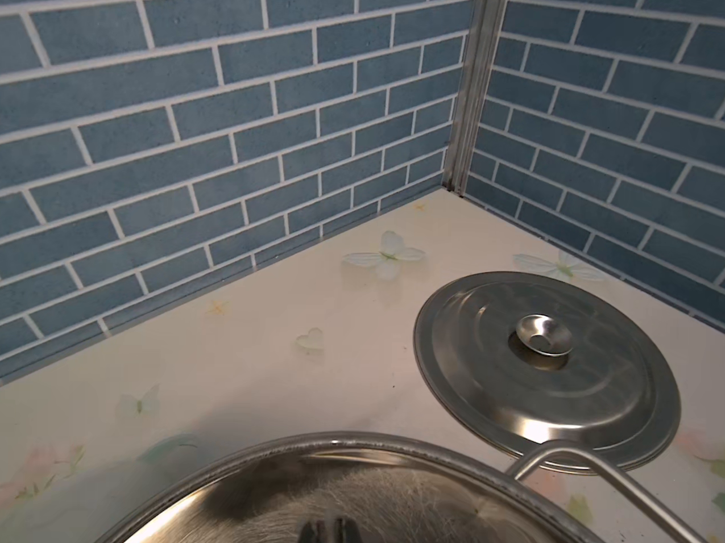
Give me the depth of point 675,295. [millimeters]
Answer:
Around 556 millimeters
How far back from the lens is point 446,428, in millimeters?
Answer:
Around 364 millimeters
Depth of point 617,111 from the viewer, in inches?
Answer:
Around 21.1 inches
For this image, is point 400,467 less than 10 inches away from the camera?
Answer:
Yes
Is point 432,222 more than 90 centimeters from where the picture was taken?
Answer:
No
